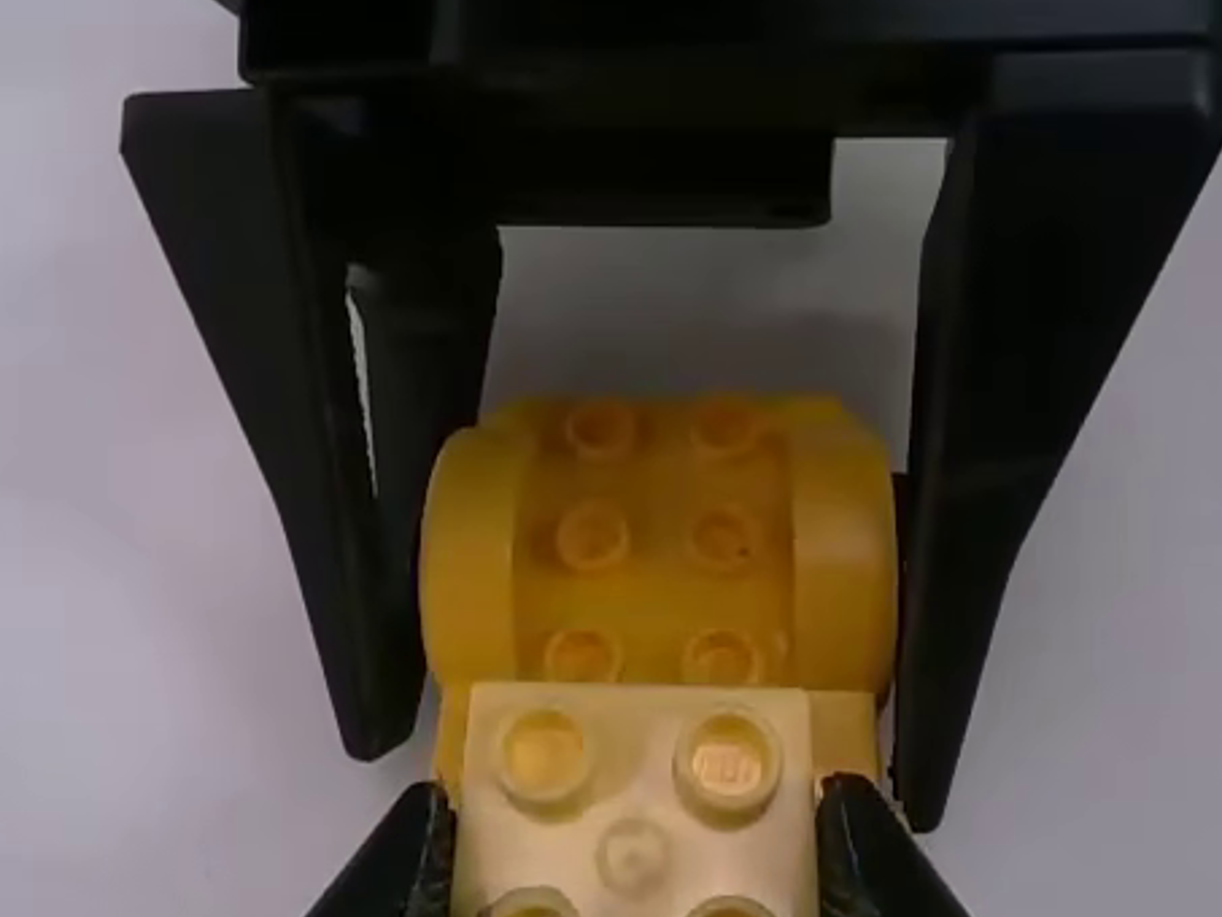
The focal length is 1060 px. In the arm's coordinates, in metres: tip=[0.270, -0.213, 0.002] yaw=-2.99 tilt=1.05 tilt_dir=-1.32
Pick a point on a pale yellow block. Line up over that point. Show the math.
Pale yellow block: at (635, 891)
Where the gripper would land: (611, 848)
Gap right in the picture ≈ 0.002 m
Gap up in the picture ≈ -0.005 m
Picture right, in the arm's axes = (cos(yaw), sin(yaw)) = (cos(-2.99), sin(-2.99)) = (-0.989, -0.151)
Picture up, in the arm's axes = (-sin(yaw), cos(yaw)) = (0.151, -0.989)
Move = gap right × picture right + gap up × picture up = 0.002 × (-0.989, -0.151) + (-0.005) × (0.151, -0.989) = (-0.003, 0.005) m
Goal = tip + move = (0.270, -0.213) + (-0.003, 0.005) = (0.267, -0.208) m
Length of the move = √((-0.003)² + 0.005²) = 0.006 m
Lined up before moving (within 0.02 m)? 0.006 < 0.02, so yes
